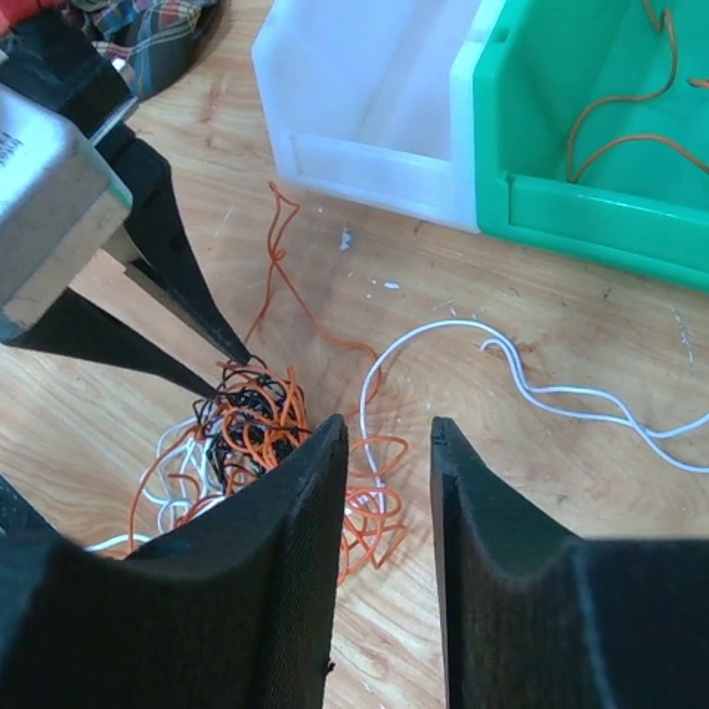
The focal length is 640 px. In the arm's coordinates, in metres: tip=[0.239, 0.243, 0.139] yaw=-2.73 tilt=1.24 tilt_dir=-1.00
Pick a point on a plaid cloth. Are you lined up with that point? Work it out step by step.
Plaid cloth: pixel (142, 30)
Spot straight below the gripper: (538, 493)
Gap right in the picture ≈ -0.251 m
Gap up in the picture ≈ 0.325 m
Picture right, in the arm's axes = (cos(yaw), sin(yaw)) = (cos(-2.73), sin(-2.73)) = (-0.916, -0.400)
Picture up, in the arm's axes = (-sin(yaw), cos(yaw)) = (0.400, -0.916)
Move = gap right · picture right + gap up · picture up = -0.251 · (-0.916, -0.400) + 0.325 · (0.400, -0.916) = (0.360, -0.197) m
Goal = tip + move = (0.239, 0.243) + (0.360, -0.197) = (0.599, 0.046) m
Length of the move = √(0.360² + (-0.197)²) = 0.410 m
Lined up (within 0.02 m)? 0.410 ≥ 0.02, so no
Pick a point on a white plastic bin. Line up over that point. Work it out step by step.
White plastic bin: pixel (364, 62)
Spot straight below the gripper: (538, 493)
Gap right in the picture ≈ -0.074 m
Gap up in the picture ≈ 0.229 m
Picture right, in the arm's axes = (cos(yaw), sin(yaw)) = (cos(-2.73), sin(-2.73)) = (-0.916, -0.400)
Picture up, in the arm's axes = (-sin(yaw), cos(yaw)) = (0.400, -0.916)
Move = gap right · picture right + gap up · picture up = -0.074 · (-0.916, -0.400) + 0.229 · (0.400, -0.916) = (0.159, -0.180) m
Goal = tip + move = (0.239, 0.243) + (0.159, -0.180) = (0.398, 0.063) m
Length of the move = √(0.159² + (-0.180)²) = 0.240 m
Lined up to begin with (within 0.02 m)? 0.240 ≥ 0.02, so no
